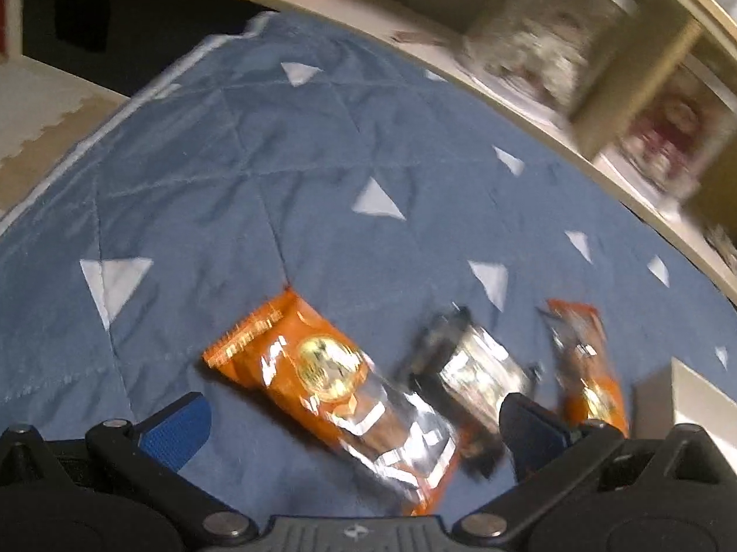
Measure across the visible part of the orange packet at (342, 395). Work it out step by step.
Real span ≈ 4.4 cm
Edges: (314, 434), (369, 360)
Span in the image = √((369 - 314)² + (434 - 360)²) = 92 px
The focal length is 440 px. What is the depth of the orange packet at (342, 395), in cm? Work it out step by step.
Depth = focal length × real span / span in the image = 440 × 4.4 / 92 = 21.0 cm
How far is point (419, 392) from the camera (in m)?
0.23
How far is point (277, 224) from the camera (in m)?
0.26
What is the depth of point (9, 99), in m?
0.54
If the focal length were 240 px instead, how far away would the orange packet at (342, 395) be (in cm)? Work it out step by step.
Depth = focal length × real span / span in the image = 240 × 4.4 / 92 = 11.5 cm
